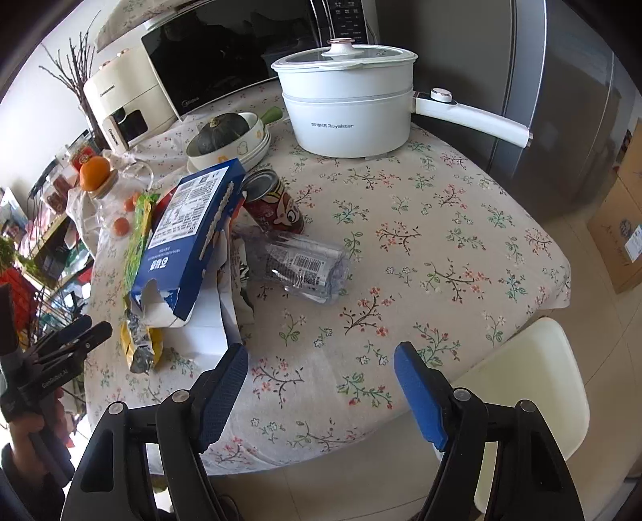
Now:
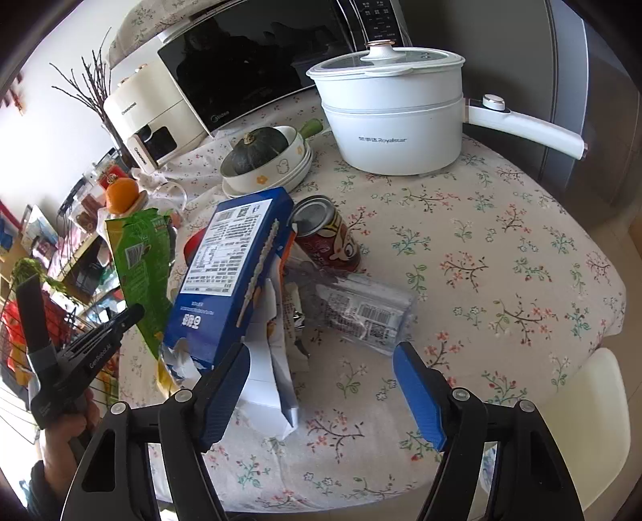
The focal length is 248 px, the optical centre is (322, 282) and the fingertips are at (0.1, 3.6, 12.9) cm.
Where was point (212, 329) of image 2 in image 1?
[178, 263]
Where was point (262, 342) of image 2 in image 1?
[213, 288]
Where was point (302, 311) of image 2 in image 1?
[247, 264]
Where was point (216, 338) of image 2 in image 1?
[181, 268]
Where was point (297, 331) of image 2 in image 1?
[243, 282]
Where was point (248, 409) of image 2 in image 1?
[201, 359]
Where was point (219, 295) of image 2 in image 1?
[184, 237]
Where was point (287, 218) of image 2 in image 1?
[240, 184]
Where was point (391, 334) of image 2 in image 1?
[321, 281]
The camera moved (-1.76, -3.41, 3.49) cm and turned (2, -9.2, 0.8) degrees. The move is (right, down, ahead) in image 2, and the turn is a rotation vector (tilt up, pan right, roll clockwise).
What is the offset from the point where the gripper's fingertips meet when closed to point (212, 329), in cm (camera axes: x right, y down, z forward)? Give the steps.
Match in image 1: (178, 263)
Lens distortion: too large to triangulate
Depth by eye ~ 15.5 cm
Right of the camera ~ -7.6 cm
Down from the camera ~ 3.3 cm
Offset = (right, down, depth) - fingertips = (-7.6, 3.3, 15.5) - (0.1, 3.6, 12.9) = (-7.7, -0.3, 2.6) cm
Would closing now pinch that exact spot? no
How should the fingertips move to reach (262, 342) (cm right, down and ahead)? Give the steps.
Match in image 1: (213, 288)
Lens distortion: small
Without the rotation = (213, 288) rotated by (-2, 9.2, -0.8) degrees = (258, 297)
Disparity in y = 297 - 342 = -45 px
Pixels from centre = 297 - 282 = 15 px
Depth = (focal length * move down - pixels from centre * move ahead) / disparity = (248 * (-3.41) - 15 * 3.49) / (-45) = (-845.68 - 52.35) / (-45) = -898.03 / (-45) = 20.0 cm
Right of the camera ~ -5.1 cm
Down from the camera ~ 5.1 cm
Offset = (right, down, depth) - fingertips = (-5.1, 5.1, 20.0) - (0.1, 3.6, 12.9) = (-5.2, 1.5, 7.1) cm
Would closing now pinch that exact spot? no
